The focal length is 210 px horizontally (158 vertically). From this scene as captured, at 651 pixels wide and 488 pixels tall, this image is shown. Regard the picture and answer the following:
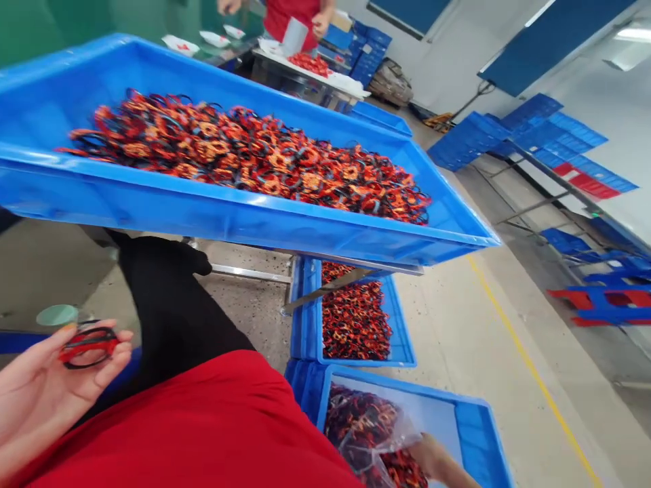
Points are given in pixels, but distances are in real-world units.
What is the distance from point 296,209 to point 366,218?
3.29 inches

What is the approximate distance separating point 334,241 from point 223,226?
0.158 metres

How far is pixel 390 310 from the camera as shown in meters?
0.982

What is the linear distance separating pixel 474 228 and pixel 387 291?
0.730 m

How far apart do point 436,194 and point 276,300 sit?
84.9 cm

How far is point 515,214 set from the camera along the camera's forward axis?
3706 mm

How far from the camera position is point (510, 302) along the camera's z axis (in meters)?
2.055

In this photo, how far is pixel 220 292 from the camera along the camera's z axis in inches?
35.26

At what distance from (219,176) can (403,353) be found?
1.000 m

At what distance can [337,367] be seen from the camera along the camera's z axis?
644 millimetres

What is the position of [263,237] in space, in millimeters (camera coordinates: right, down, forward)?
(-90, -11, 292)

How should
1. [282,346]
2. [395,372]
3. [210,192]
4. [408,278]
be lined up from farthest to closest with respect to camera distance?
[408,278], [395,372], [282,346], [210,192]

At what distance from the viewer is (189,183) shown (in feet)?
0.566

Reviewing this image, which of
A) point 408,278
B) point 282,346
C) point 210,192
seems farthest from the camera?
point 408,278

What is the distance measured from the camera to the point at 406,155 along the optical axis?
1.769 feet

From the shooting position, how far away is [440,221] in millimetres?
429

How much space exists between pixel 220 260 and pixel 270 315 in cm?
45.8

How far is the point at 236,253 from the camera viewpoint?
1072 millimetres

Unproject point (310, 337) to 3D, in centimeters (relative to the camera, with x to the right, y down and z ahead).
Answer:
(-5.9, 45.4, 77.0)

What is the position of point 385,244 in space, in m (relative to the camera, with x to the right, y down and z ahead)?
(0.089, 0.001, 0.341)

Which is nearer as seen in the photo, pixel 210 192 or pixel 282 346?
pixel 210 192
